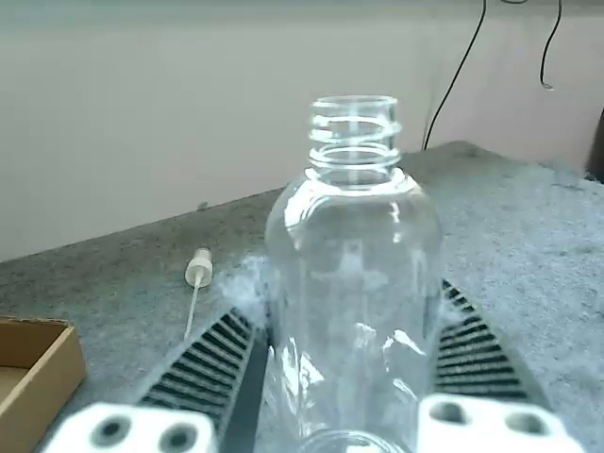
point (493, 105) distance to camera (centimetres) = 76.8
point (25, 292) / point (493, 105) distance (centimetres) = 75.8
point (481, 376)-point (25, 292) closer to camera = point (481, 376)
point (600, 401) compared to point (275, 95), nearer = point (600, 401)
